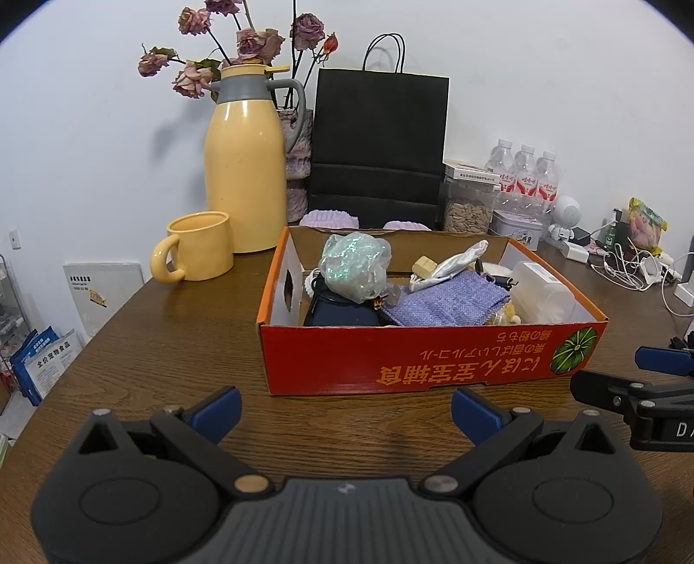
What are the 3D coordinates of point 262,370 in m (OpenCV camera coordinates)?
(-0.077, 0.052, 0.284)

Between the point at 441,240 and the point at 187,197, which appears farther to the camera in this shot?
the point at 187,197

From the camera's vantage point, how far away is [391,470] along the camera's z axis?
0.203 metres

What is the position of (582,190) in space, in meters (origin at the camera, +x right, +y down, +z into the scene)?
(0.621, -0.325, 0.642)

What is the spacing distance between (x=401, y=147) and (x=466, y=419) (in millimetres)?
564

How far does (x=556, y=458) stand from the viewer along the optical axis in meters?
0.060

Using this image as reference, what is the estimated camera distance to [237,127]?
0.404 metres

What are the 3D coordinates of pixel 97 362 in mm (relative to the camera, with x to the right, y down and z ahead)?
(-270, 52, 267)

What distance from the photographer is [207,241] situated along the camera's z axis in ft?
1.309

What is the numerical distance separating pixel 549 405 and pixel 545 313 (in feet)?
0.320

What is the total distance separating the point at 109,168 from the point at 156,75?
30.9 cm

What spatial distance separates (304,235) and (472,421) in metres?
0.345

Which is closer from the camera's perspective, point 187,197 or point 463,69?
point 463,69

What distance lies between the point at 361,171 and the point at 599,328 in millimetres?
497

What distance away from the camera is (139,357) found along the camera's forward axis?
0.282 metres

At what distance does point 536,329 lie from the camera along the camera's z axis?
237 mm

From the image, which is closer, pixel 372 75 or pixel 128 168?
pixel 372 75

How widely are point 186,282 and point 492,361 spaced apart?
0.398 m

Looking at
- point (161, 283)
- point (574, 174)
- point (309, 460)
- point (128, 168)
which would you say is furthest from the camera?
point (128, 168)

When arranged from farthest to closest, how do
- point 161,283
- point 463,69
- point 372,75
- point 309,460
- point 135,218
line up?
point 135,218
point 463,69
point 372,75
point 161,283
point 309,460

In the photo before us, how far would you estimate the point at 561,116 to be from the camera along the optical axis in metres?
0.550

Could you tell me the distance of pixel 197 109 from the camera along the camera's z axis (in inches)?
23.86

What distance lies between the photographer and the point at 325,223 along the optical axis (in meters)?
0.500
